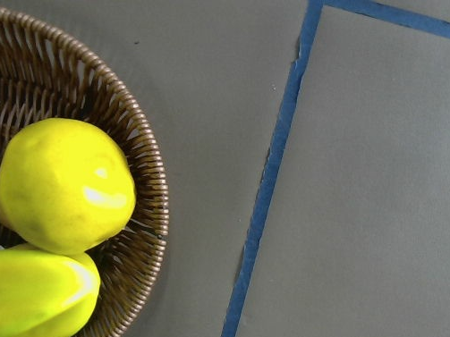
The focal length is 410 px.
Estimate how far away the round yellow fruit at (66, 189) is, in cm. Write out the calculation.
Real size: about 7.4 cm
Edge pixels: (50, 251), (84, 123)
Apparent size = sqrt((84 - 50)^2 + (251 - 123)^2) = 132 px
Distance from the camera = focal length * real size / apparent size = 410 * 7.4 / 132 = 23.0 cm
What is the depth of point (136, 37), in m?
0.28
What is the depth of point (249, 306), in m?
0.30
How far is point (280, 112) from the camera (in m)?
0.28
